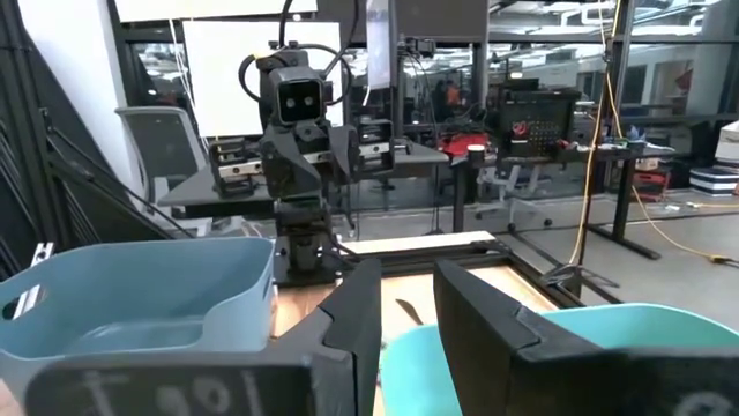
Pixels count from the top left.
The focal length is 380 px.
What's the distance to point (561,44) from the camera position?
353.3 centimeters
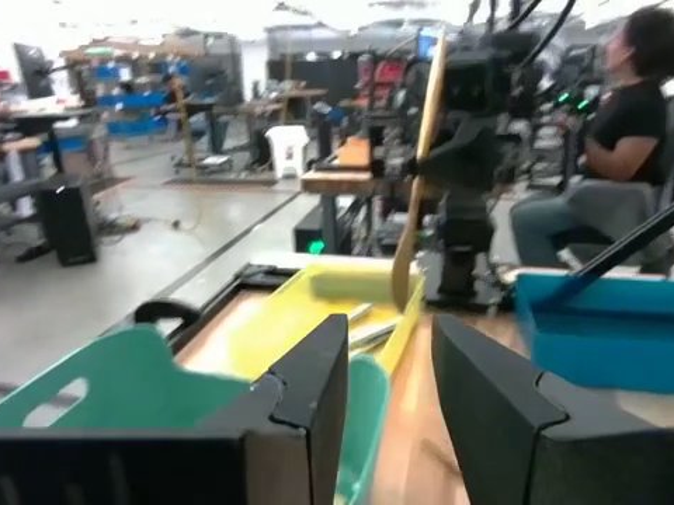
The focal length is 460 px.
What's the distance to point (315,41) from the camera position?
498.8 centimeters
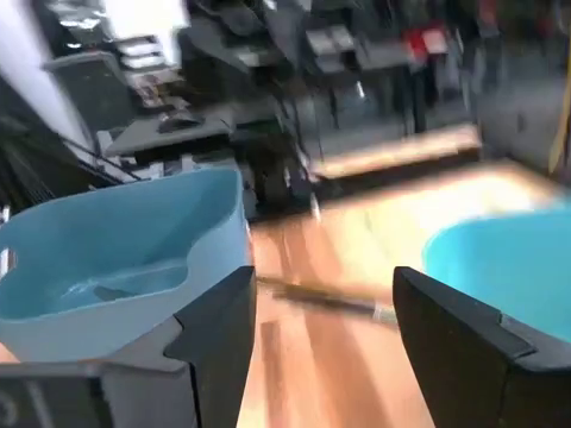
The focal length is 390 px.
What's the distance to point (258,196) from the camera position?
57.3 centimeters
